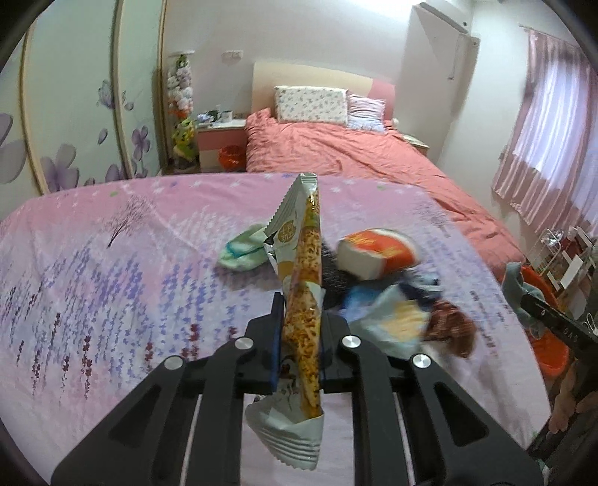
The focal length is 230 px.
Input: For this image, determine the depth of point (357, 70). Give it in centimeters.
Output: 177.3 centimeters
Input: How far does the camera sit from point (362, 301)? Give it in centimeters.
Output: 21.5 centimeters
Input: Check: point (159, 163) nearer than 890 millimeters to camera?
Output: no
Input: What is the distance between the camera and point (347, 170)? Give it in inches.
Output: 45.4 inches
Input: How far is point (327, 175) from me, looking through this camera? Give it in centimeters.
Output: 107.5 centimeters
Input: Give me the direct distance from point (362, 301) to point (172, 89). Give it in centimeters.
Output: 212.8 centimeters
